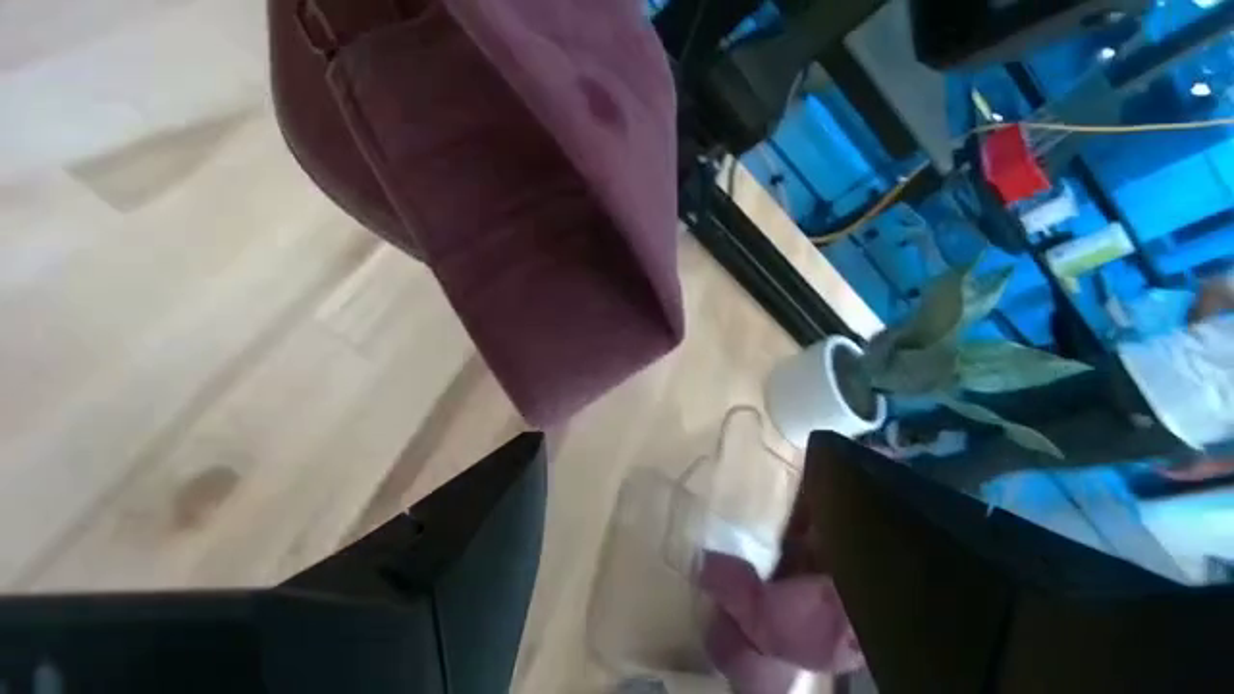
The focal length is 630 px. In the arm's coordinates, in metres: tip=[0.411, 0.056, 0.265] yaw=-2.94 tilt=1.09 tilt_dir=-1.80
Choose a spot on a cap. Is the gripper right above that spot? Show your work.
Cap: at (506, 213)
Where the gripper would land: (279, 636)
Offset right in the picture ~ -0.042 m (measured parallel to the ground, though from here the point appears right of the landing spot)
Offset up in the picture ~ 0.031 m
Picture right, in the arm's axes = (cos(yaw), sin(yaw)) = (cos(-2.94), sin(-2.94)) = (-0.980, -0.200)
Picture up, in the arm's axes = (-sin(yaw), cos(yaw)) = (0.200, -0.980)
Move = offset right * picture right + offset up * picture up = -0.042 * (-0.980, -0.200) + 0.031 * (0.200, -0.980) = (0.047, -0.022) m
Target = tip + move = (0.411, 0.056) + (0.047, -0.022) = (0.458, 0.034) m
Distance to move = sqrt(0.047**2 + (-0.022)**2) = 0.052 m
Lined up (within 0.02 m)? 0.052 >= 0.02, so no
